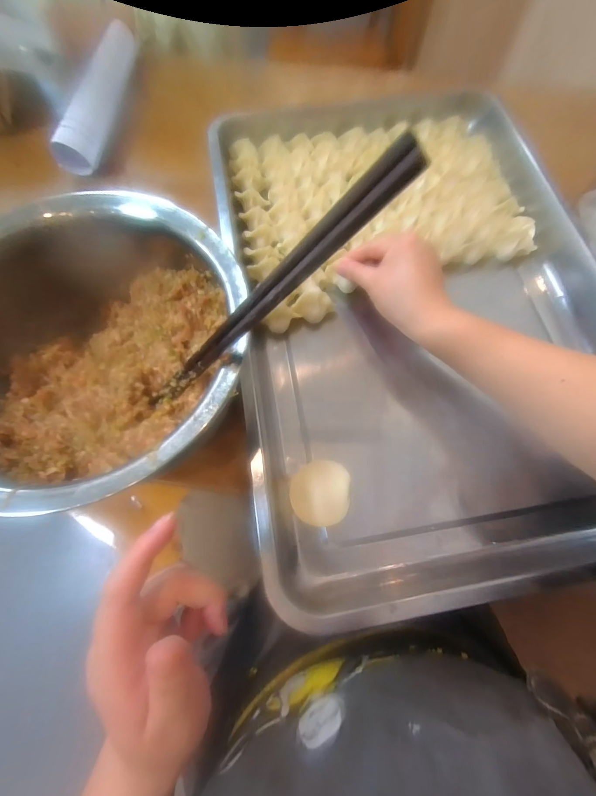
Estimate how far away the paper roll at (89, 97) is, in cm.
56.4
